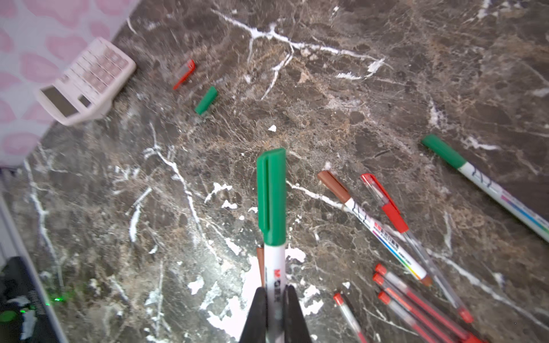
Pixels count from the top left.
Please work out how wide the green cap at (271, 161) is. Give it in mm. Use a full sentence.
The width across the green cap at (271, 161) works out to 13mm.

